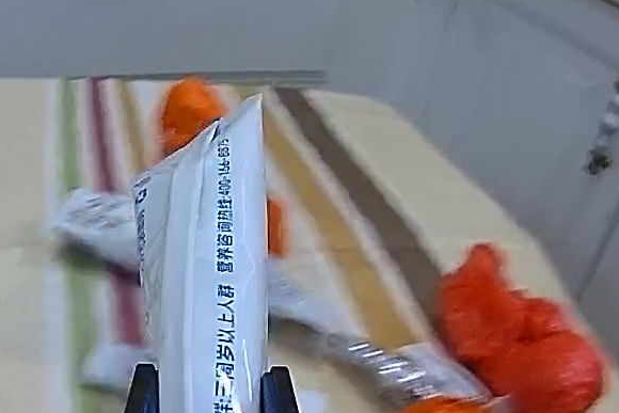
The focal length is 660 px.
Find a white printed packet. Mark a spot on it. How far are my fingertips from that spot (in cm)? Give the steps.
Where the fingertips would meet: pixel (214, 398), depth ≈ 13.1 cm
White printed packet: pixel (203, 199), depth ≈ 13.8 cm
Ahead = object depth − fingertip depth = 13.8 − 13.1 = 0.7 cm
Right of the fingertips ≈ -0.2 cm
Down from the fingertips ≈ -4.0 cm
Total distance = √(ahead² + right² + down²) = √(0.7² + (-0.2)² + (-4.0)²) = 4.1 cm
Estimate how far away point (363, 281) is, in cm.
31.8
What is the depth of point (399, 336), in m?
0.29
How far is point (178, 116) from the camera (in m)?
0.31
